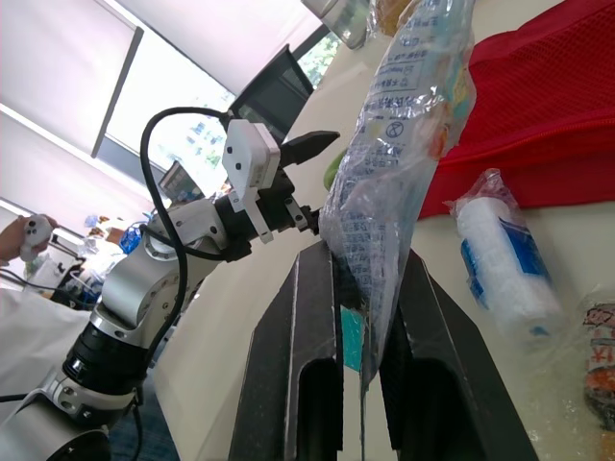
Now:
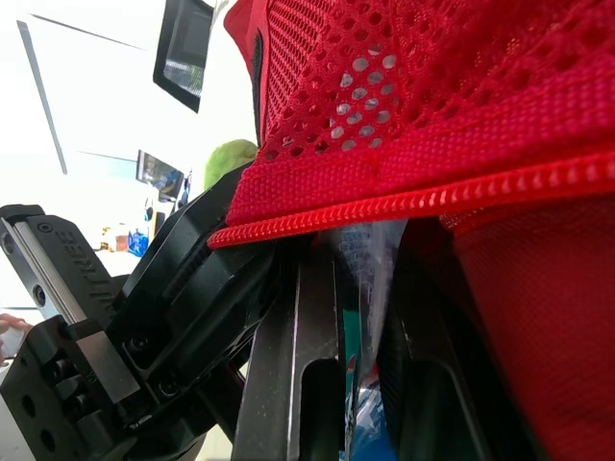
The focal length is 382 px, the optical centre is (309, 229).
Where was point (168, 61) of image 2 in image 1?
[245, 105]
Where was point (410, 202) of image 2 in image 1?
moved
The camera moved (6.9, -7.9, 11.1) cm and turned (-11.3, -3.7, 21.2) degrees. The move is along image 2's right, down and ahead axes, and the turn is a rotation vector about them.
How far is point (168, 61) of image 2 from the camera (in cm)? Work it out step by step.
Match in image 1: (245, 105)
Lens distortion: small
Without the rotation = (245, 105) rotated by (11.3, 3.7, -21.2) degrees = (208, 49)
Shift in x = 208 - 168 = 40 px
Pixels from centre = 208 - 309 = -101 px
Depth = (focal length * move right - pixels from centre * move ahead) / shift = (382 * 6.9 - (-101) * 11.1) / 40 = (2635.8 - (-1121.1)) / 40 = 3756.9 / 40 = 93.9 cm
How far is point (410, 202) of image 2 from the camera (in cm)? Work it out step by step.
Match in image 1: it moved, so can't triangulate
Depth ≈ 5.6 cm
